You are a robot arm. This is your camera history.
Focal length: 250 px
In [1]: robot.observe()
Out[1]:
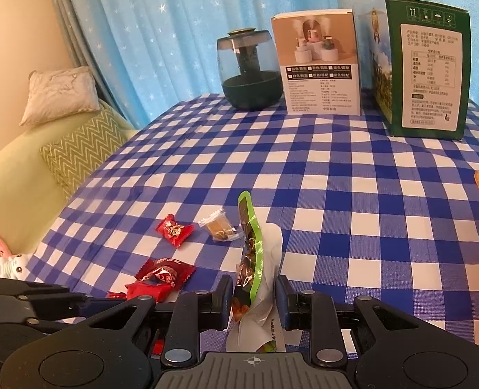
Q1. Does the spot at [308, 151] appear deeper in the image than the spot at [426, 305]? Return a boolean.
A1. true

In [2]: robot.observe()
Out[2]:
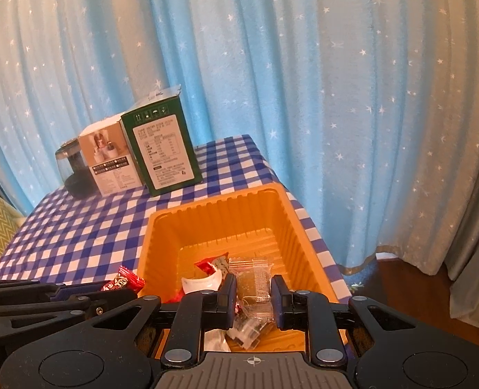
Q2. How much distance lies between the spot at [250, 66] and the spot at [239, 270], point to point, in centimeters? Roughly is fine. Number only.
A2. 70

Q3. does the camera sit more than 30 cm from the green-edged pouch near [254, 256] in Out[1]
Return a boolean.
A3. false

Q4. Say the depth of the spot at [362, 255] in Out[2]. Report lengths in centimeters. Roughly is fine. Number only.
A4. 107

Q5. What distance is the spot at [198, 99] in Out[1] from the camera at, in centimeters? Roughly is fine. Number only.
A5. 68

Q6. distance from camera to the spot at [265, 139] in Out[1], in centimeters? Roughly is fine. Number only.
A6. 39

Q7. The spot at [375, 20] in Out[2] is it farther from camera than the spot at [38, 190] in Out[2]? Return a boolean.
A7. false

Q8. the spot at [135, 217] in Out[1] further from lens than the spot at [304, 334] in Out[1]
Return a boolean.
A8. true

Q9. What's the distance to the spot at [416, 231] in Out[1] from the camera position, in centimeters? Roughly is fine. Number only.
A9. 20

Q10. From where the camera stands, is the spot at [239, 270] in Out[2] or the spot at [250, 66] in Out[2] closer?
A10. spot at [239, 270] in Out[2]

